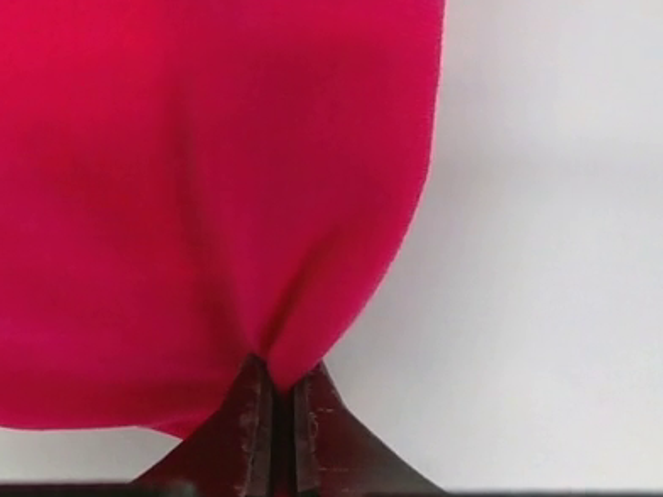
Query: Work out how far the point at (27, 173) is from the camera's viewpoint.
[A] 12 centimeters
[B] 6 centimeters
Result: A
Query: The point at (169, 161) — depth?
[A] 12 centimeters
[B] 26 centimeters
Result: A
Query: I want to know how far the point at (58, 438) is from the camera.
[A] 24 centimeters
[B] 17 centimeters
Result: B
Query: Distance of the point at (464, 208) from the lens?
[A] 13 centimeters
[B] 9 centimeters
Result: A
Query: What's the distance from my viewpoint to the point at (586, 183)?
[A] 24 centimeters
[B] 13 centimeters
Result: B
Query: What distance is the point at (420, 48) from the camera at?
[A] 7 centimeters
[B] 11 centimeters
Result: B
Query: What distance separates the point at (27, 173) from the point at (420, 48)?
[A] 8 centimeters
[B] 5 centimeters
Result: A
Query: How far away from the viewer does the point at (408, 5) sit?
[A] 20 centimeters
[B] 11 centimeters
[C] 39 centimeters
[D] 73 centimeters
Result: B
